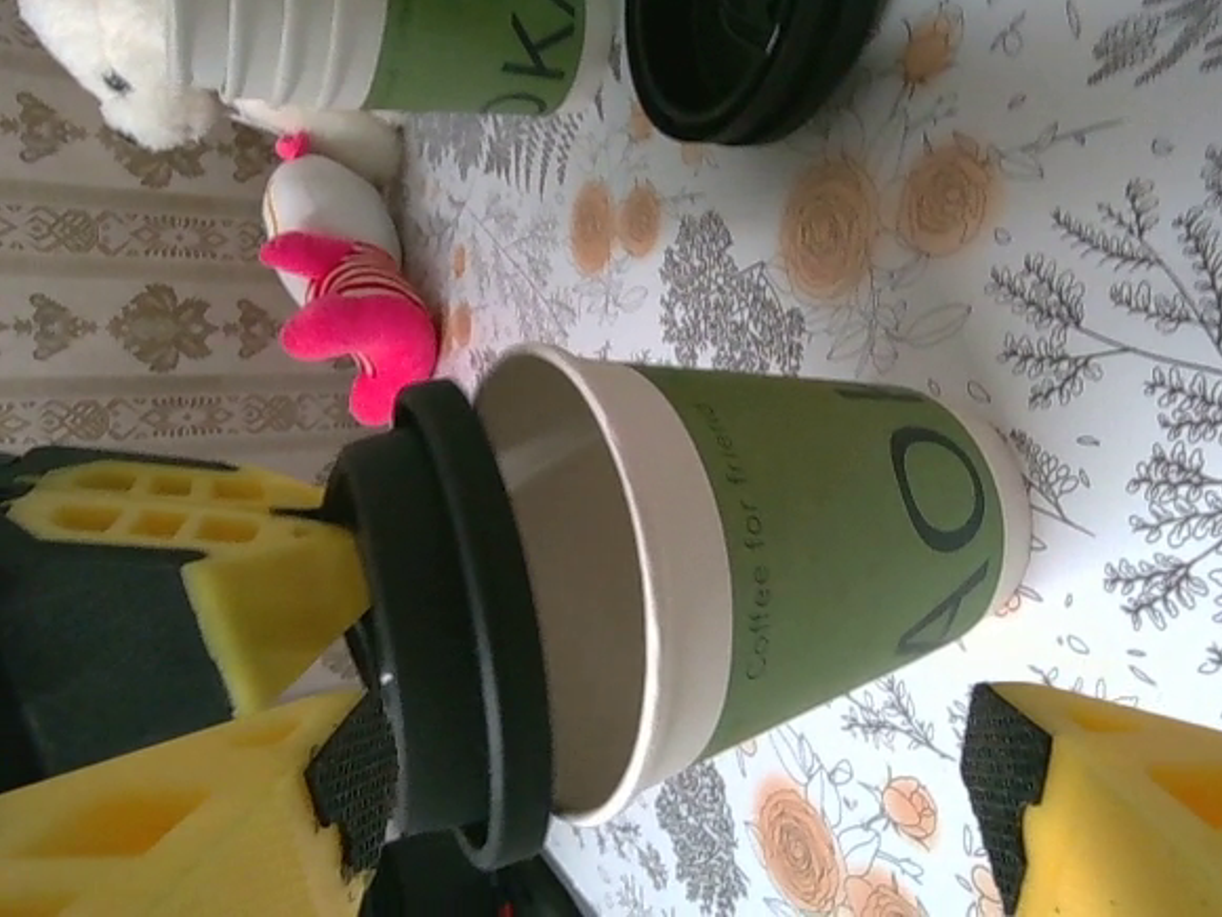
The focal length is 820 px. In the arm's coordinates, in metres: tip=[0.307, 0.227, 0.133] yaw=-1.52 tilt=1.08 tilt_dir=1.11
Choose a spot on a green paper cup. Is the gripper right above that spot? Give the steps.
Green paper cup: at (751, 547)
Spot straight below the gripper: (1207, 590)
Error right in the image ≈ -0.026 m
Error up in the image ≈ 0.014 m
Image right, in the arm's axes = (cos(yaw), sin(yaw)) = (cos(-1.52), sin(-1.52)) = (0.051, -0.999)
Image up, in the arm's axes = (-sin(yaw), cos(yaw)) = (0.999, 0.051)
Move = error right · image right + error up · image up = -0.026 · (0.051, -0.999) + 0.014 · (0.999, 0.051) = (0.013, 0.027) m
New position = tip + move = (0.307, 0.227) + (0.013, 0.027) = (0.320, 0.254) m
Distance to move = √(0.013² + 0.027²) = 0.030 m
Lined up (within 0.02 m)? 0.030 ≥ 0.02, so no
